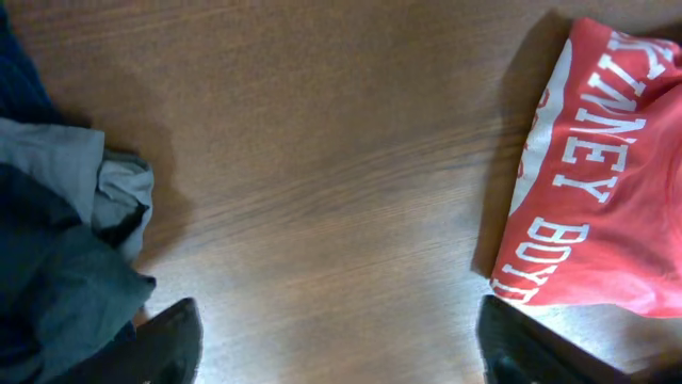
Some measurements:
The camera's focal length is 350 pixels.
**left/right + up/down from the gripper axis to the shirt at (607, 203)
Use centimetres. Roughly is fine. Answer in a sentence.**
To center the shirt at (607, 203) on the tool axis, the gripper moves 21 centimetres right and 6 centimetres down.

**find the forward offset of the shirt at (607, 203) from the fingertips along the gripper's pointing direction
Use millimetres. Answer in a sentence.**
The remaining forward travel before the fingers are even with the shirt at (607, 203) is 173 millimetres.

